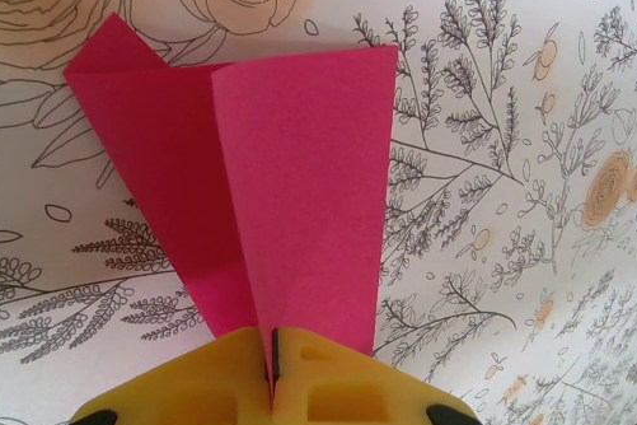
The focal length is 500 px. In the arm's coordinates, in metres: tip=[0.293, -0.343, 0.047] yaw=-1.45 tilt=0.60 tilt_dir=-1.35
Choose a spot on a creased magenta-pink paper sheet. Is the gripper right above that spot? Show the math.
Creased magenta-pink paper sheet: pixel (251, 163)
Going straight down, the gripper lands at: (202, 280)
Offset right in the picture ~ 0.013 m
Offset up in the picture ~ 0.027 m
Picture right, in the arm's axes = (cos(yaw), sin(yaw)) = (cos(-1.45), sin(-1.45)) = (0.121, -0.993)
Picture up, in the arm's axes = (-sin(yaw), cos(yaw)) = (0.993, 0.121)
Move = offset right * picture right + offset up * picture up = 0.013 * (0.121, -0.993) + 0.027 * (0.993, 0.121) = (0.028, -0.010) m
New position = tip + move = (0.293, -0.343) + (0.028, -0.010) = (0.321, -0.353) m
Length of the move = sqrt(0.028**2 + (-0.010)**2) = 0.030 m
Lined up (within 0.02 m)? 0.030 >= 0.02, so no
